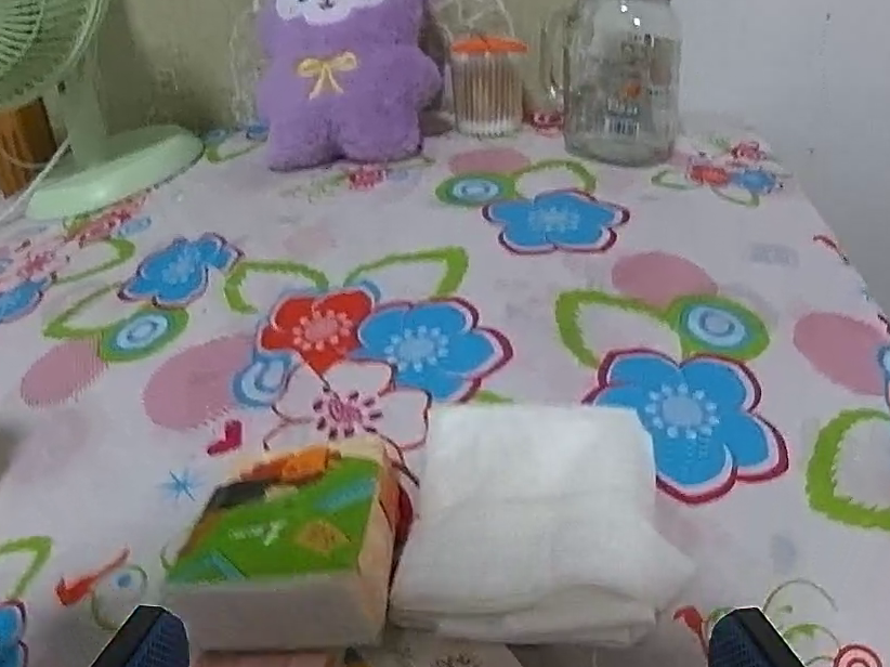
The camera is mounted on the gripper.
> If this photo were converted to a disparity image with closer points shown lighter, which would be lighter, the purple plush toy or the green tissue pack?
The green tissue pack
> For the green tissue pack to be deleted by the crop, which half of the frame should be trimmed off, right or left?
Left
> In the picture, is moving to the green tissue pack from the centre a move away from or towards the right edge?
Away from
